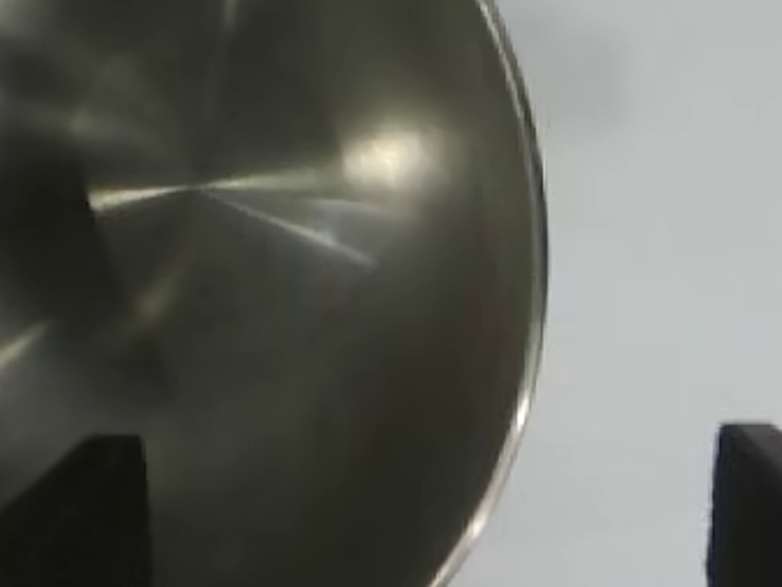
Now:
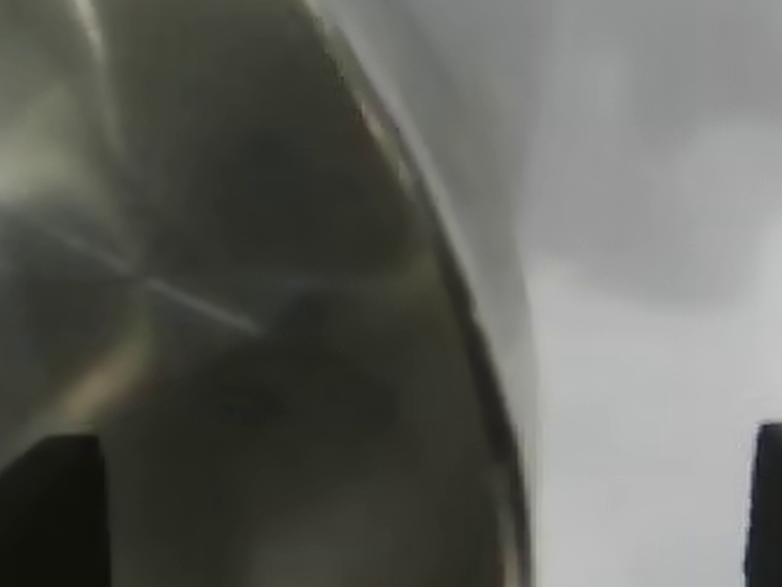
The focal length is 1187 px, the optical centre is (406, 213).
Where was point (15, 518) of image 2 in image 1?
on the gripper
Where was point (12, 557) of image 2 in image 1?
on the gripper
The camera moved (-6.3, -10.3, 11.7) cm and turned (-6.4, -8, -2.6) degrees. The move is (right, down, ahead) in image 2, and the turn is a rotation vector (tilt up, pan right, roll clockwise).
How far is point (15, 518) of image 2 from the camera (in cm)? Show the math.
Match in image 1: it moves with the camera, so can't triangulate
Estimated depth ≈ 9.9 cm
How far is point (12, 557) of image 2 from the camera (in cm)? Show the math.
Match in image 1: it moves with the camera, so can't triangulate
Estimated depth ≈ 9.6 cm
